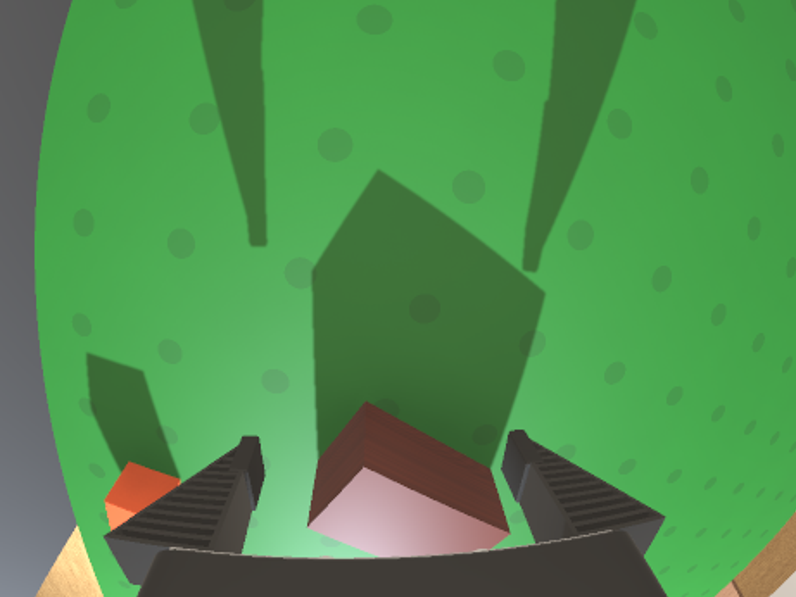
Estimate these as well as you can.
left or right from the fingertips to the point at 491,421 ... right
gripper move toward the cube at pixel 135,492 (centimetres; use signs: + is right and up and forward) ... -12.1, -4.5, 2.1
the block at pixel 403,492 from fingertips, gripper axes (centimetres; count right and up and forward as positive) ... 0.6, -1.0, -0.8
the point at 263,21 left or right of hand ... left
